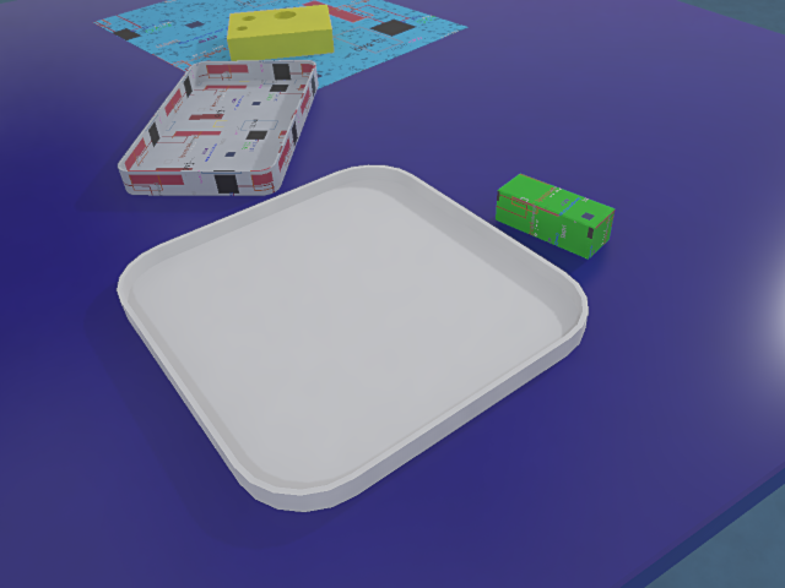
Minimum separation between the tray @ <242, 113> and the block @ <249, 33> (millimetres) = 51
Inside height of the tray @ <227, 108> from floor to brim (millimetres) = 21
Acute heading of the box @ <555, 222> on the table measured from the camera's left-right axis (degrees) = 42
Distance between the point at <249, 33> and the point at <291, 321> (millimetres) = 471
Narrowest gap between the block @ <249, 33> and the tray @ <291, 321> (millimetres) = 291
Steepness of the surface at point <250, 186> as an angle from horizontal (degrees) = 90
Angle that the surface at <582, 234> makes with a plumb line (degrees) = 0
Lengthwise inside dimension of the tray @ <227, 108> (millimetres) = 226
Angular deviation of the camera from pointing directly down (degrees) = 49
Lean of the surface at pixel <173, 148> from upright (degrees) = 90
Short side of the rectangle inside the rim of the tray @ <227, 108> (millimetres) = 133
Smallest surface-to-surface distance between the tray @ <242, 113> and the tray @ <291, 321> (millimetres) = 29
